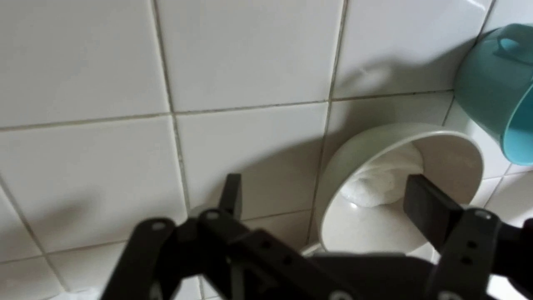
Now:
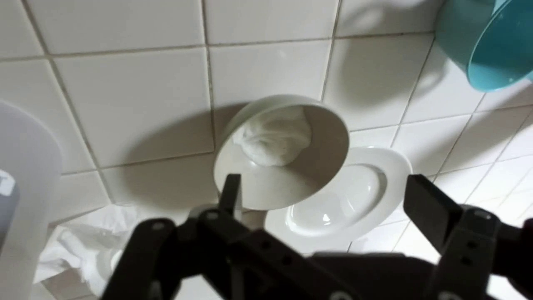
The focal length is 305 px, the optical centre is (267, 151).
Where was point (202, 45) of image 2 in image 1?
[167, 113]
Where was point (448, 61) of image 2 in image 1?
[471, 122]
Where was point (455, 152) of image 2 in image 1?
hidden
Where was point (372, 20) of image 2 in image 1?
[376, 79]
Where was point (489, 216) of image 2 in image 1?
on the gripper
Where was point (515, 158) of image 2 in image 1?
out of view
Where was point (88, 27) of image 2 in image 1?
[18, 97]
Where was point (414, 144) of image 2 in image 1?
hidden
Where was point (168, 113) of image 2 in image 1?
[128, 189]
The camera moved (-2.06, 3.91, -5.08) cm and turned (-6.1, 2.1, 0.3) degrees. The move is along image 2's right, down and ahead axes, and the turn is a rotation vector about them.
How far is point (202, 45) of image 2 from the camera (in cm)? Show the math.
Match in image 1: (167, 113)
Lens distortion: small
Without the rotation = (167, 113) rotated by (6.1, -2.1, -0.3) degrees = (152, 79)
Parallax in x = 152 - 202 = -50 px
Pixels from centre = 152 - 267 = -115 px
Depth = (focal length * move right - pixels from centre * move ahead) / parallax = (305 * (-2.06) - (-115) * (-5.08)) / (-50) = (-628.3 - 584.2) / (-50) = -1212.5 / (-50) = 24.2 cm
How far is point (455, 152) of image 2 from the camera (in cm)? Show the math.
Match in image 1: hidden, so can't triangulate
Depth by eye ~ 44.1 cm
